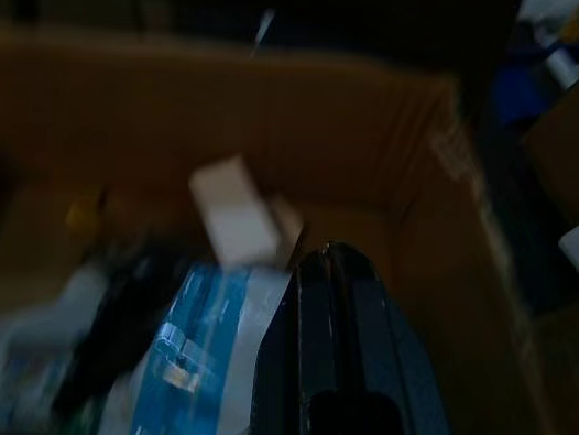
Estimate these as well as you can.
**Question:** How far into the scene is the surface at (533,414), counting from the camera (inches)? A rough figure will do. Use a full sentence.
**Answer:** From where the picture was taken, the surface at (533,414) is about 7 in away.

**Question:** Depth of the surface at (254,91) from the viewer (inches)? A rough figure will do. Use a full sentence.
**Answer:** The distance between the lens and the surface at (254,91) is 12 in.

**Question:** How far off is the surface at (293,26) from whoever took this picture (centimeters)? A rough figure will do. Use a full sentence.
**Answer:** The distance from the camera to the surface at (293,26) is 34 cm.

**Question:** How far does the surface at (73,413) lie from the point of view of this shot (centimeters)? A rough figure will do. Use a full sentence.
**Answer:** Measured from the camera, the surface at (73,413) is 28 cm away.

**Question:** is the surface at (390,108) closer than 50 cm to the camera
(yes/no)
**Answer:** Yes.

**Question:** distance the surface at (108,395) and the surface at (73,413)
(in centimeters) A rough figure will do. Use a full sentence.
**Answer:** Taking depth into account, the surface at (108,395) and the surface at (73,413) are 3 cm apart.

